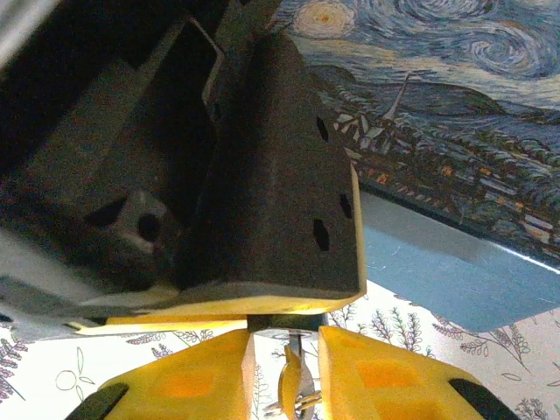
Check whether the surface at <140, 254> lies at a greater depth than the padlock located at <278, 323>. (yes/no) No.
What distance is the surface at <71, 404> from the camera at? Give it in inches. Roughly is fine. About 6 inches from the camera.
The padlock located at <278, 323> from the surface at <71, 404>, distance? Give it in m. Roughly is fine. Somewhere around 0.12 meters.
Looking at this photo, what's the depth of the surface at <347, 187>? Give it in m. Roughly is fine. 0.07 meters.
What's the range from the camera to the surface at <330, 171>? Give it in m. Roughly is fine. Maybe 0.07 meters.
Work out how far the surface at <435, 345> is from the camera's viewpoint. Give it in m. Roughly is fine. Somewhere near 0.18 meters.
